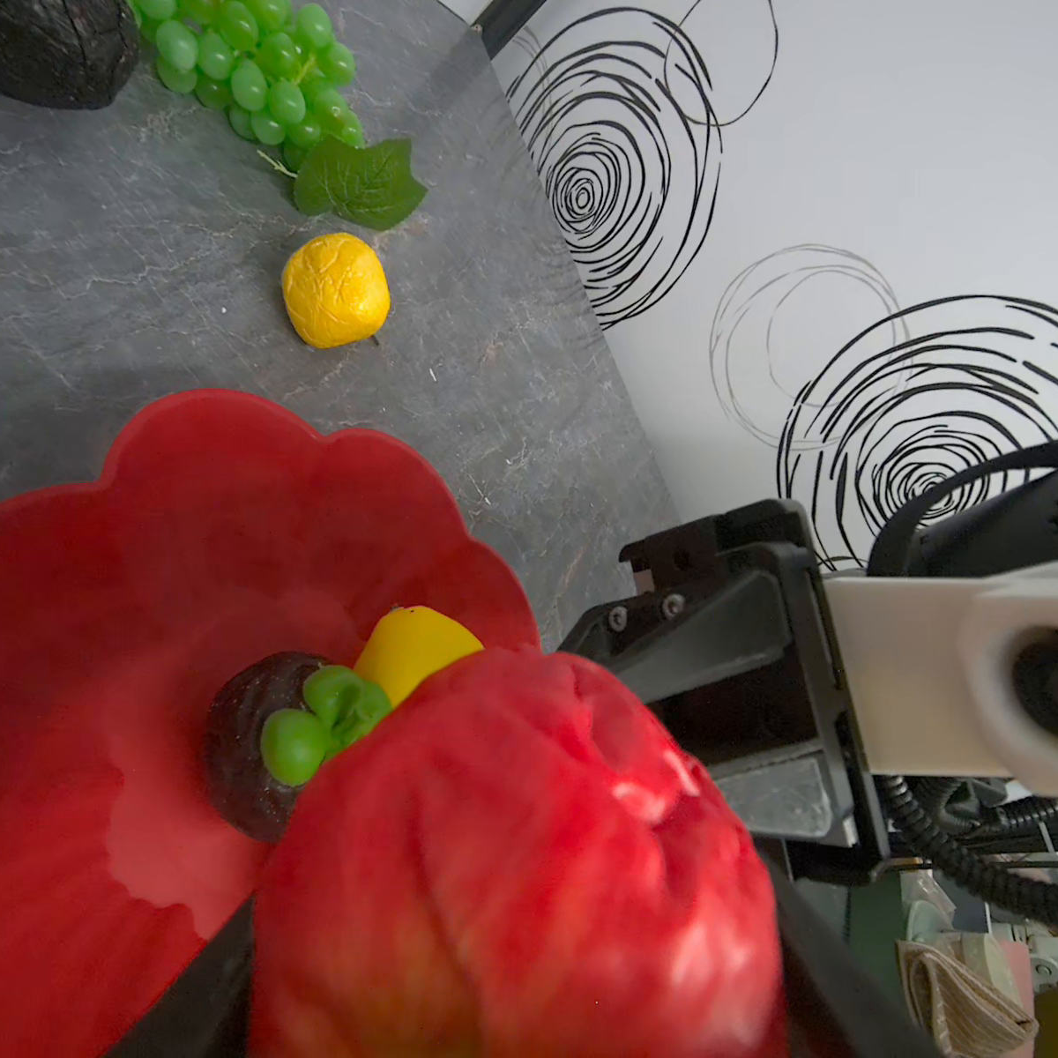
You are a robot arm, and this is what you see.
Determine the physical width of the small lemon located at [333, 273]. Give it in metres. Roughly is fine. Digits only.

0.05

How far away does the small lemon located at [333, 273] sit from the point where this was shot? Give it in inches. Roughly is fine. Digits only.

12

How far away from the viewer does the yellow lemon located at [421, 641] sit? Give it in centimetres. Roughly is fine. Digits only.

26

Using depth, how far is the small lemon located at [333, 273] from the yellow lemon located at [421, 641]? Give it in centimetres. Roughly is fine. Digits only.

18

